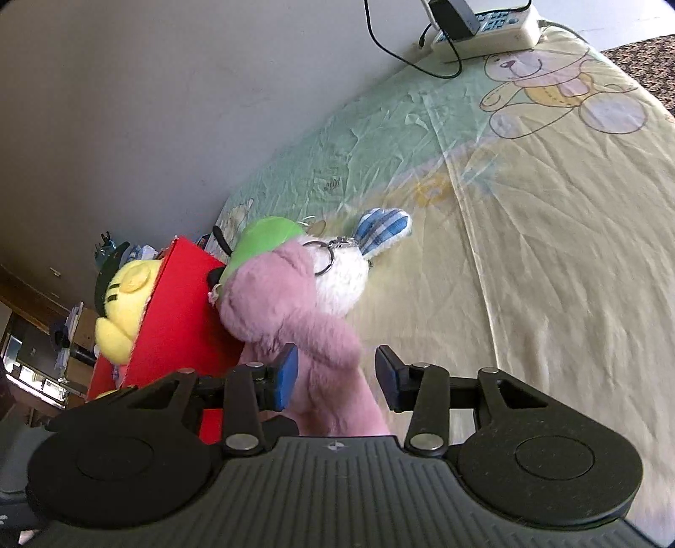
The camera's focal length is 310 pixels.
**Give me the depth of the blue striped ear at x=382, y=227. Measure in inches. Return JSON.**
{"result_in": 9.7}

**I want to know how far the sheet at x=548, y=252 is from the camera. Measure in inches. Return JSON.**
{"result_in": 6.3}

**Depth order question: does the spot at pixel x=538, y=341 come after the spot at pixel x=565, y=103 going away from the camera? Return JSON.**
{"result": false}

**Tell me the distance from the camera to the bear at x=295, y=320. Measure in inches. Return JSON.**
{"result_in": 6.8}

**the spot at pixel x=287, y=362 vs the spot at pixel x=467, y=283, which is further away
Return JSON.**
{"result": "spot at pixel x=467, y=283"}

